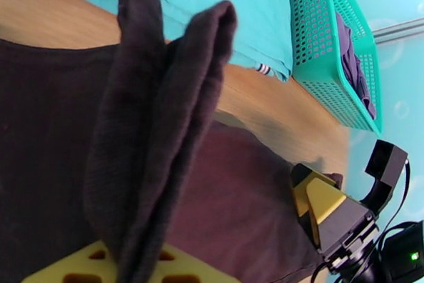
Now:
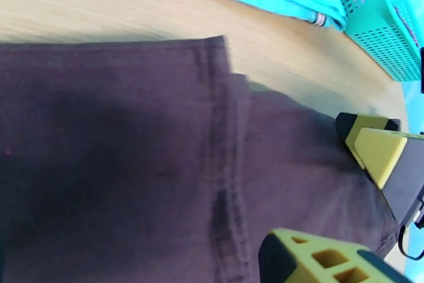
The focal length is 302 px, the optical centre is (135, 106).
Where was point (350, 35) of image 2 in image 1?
[299, 81]
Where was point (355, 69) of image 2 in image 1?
[294, 113]
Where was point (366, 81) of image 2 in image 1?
[303, 125]
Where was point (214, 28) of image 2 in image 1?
hidden
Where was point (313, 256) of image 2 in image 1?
on the gripper
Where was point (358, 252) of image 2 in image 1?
on the gripper
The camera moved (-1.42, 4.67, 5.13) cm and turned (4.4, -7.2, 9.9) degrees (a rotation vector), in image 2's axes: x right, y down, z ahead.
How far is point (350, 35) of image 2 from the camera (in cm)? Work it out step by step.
Same point in image 1: (299, 81)
Lens distortion: too large to triangulate
Estimated depth ≈ 34.1 cm
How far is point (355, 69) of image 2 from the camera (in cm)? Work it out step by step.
Same point in image 1: (294, 113)
Lens distortion: too large to triangulate
Estimated depth ≈ 32.9 cm
